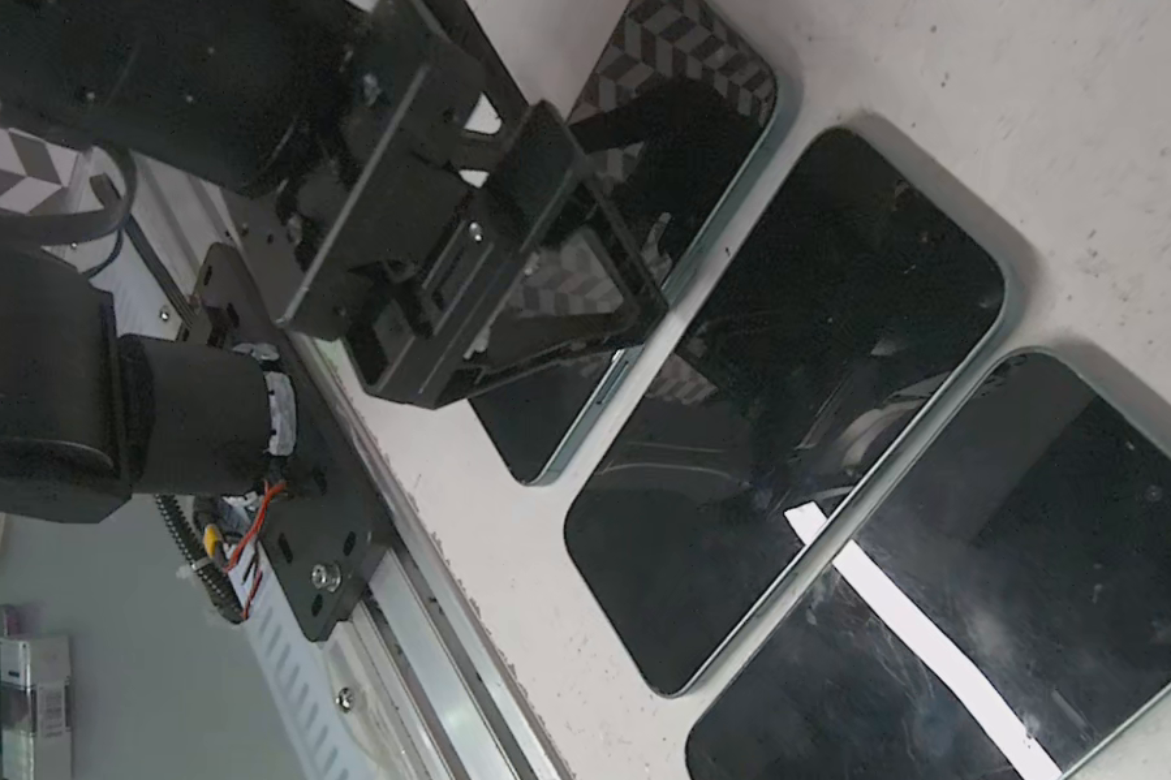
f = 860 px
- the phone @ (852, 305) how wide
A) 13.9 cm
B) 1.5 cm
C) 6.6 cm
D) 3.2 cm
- C)
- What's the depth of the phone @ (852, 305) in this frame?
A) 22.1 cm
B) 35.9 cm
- A)
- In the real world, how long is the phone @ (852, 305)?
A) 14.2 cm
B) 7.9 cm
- A)
